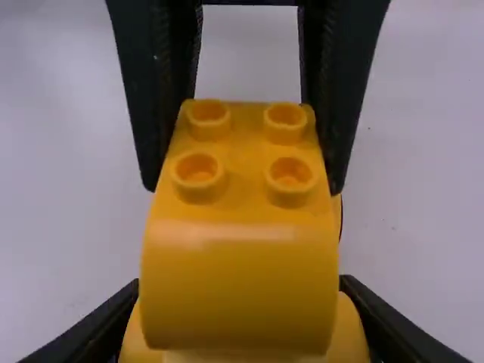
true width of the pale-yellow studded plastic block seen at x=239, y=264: 1.3 inches
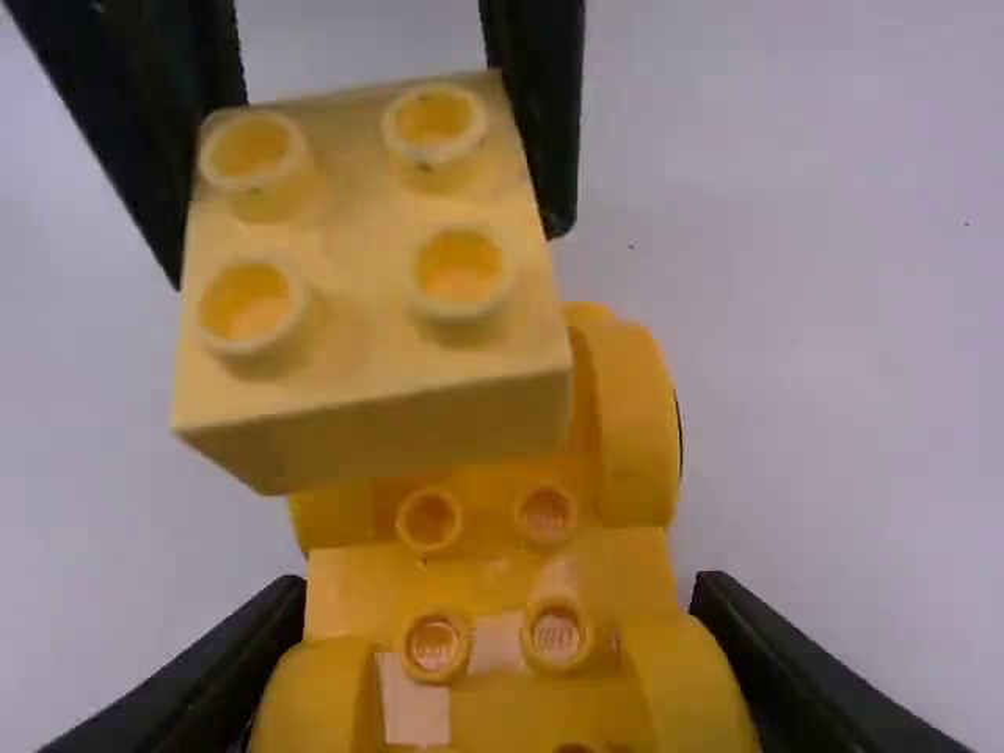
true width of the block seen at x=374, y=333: 1.2 inches
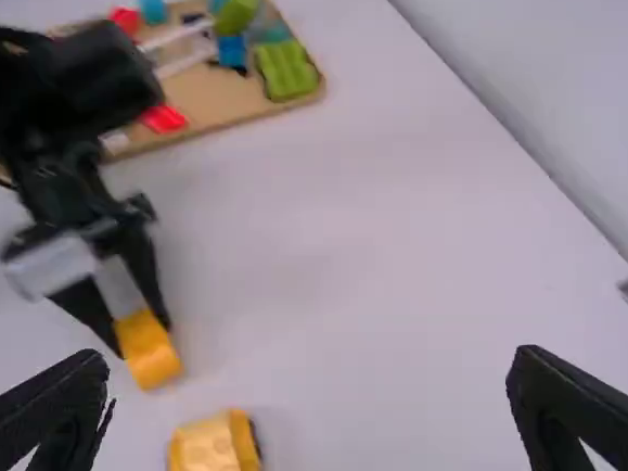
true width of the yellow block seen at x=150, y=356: 1.3 inches
